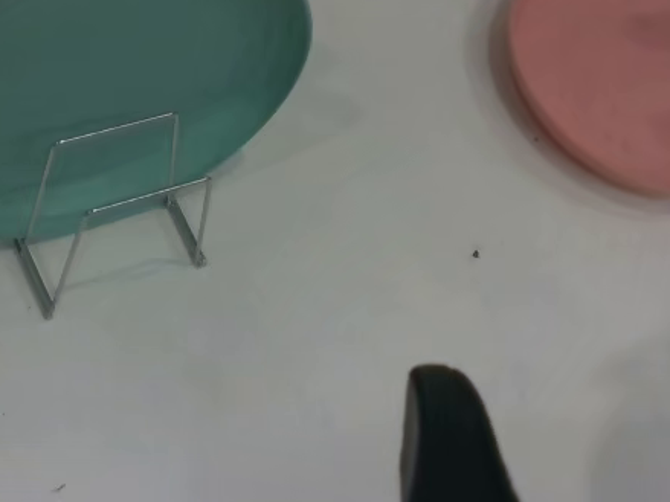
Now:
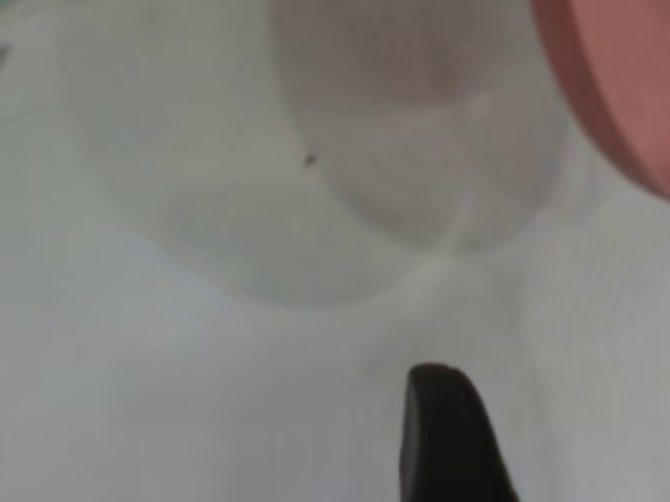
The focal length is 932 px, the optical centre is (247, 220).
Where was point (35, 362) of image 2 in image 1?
[265, 408]
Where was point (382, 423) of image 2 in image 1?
[566, 463]
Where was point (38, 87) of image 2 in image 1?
[254, 221]
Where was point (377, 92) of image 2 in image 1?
[530, 196]
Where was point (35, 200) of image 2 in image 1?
[257, 296]
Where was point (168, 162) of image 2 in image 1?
[354, 263]
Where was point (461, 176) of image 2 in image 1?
[622, 256]
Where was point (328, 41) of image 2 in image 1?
[481, 163]
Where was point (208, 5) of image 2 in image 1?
[376, 150]
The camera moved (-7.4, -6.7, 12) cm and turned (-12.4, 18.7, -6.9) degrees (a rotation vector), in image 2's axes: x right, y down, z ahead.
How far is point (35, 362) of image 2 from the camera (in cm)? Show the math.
Match in image 1: (265, 408)
Lens distortion: small
With the camera's turn undone = (265, 408) rotated by (12.4, -18.7, 6.9) degrees = (-58, 189)
Shift in y = 189 - 362 = -173 px
Pixels from centre = 189 - 220 = -31 px
Depth = (focal length * move down - pixels from centre * move ahead) / shift = (932 * (-6.7) - (-31) * 12) / (-173) = (-6244.4 - (-372)) / (-173) = -5872.4 / (-173) = 33.9 cm
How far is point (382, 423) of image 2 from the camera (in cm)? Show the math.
Match in image 1: (566, 463)
Lens distortion: small
With the camera's turn undone = (566, 463) rotated by (12.4, -18.7, 6.9) degrees = (228, 264)
Shift in y = 264 - 423 = -159 px
Pixels from centre = 264 - 220 = 44 px
Depth = (focal length * move down - pixels from centre * move ahead) / shift = (932 * (-6.7) - 44 * 12) / (-159) = (-6244.4 - 528) / (-159) = -6772.4 / (-159) = 42.6 cm
